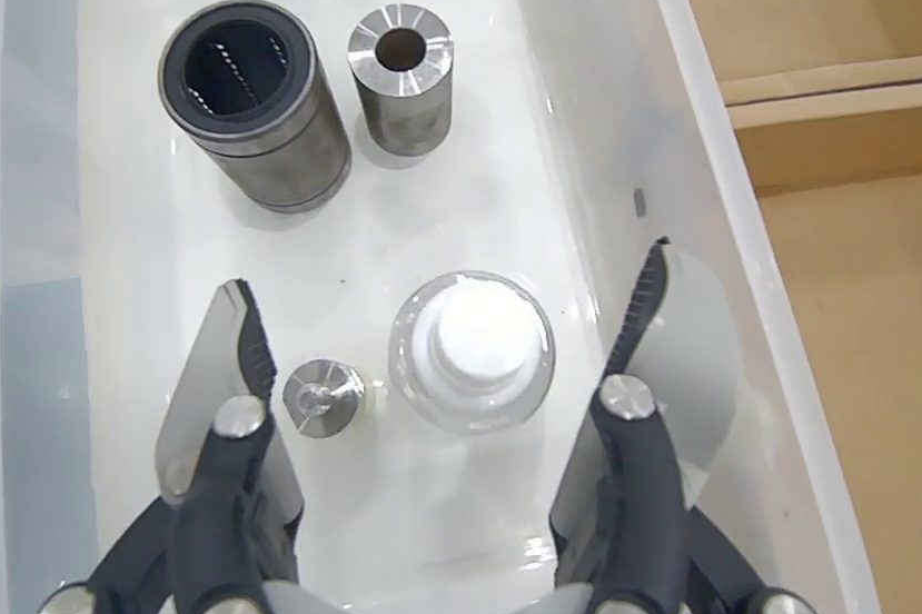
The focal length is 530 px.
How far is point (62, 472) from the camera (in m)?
0.15
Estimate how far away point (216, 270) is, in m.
0.22
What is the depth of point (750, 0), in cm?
24.8
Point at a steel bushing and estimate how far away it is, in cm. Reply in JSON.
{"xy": [403, 81], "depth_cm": 18.7}
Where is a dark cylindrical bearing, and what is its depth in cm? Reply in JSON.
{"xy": [254, 115], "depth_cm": 16.4}
